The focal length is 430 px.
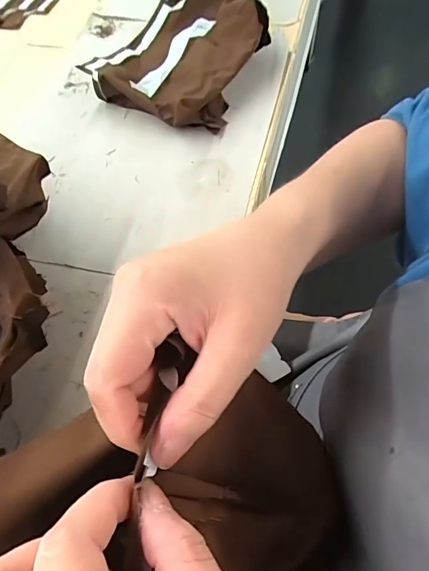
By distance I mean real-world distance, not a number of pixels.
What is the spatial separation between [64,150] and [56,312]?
9.42 inches

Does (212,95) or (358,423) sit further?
(212,95)

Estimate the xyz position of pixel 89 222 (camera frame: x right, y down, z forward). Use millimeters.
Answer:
(-145, -73, 500)

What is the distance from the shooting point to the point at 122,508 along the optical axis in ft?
0.49

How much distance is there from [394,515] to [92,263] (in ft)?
1.19

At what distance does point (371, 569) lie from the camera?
204 mm

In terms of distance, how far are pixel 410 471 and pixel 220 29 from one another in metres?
0.66

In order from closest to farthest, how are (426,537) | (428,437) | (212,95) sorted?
(426,537)
(428,437)
(212,95)

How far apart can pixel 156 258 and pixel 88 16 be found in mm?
743

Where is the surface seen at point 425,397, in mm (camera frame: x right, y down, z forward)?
(110, 59, 225)

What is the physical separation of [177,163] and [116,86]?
152 mm

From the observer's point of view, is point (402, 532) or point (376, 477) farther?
point (376, 477)

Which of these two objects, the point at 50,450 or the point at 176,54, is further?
the point at 176,54

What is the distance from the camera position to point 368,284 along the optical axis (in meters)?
0.56

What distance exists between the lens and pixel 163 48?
657mm

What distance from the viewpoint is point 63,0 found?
2.597 feet

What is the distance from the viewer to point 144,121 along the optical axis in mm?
579

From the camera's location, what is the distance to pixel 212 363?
0.17 metres

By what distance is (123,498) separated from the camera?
0.503 ft

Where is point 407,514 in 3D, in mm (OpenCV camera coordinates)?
(90, 108, 201)

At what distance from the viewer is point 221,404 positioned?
17.3 cm

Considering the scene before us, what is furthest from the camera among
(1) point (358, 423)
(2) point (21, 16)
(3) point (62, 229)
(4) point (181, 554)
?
(2) point (21, 16)

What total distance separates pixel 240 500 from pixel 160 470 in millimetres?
43
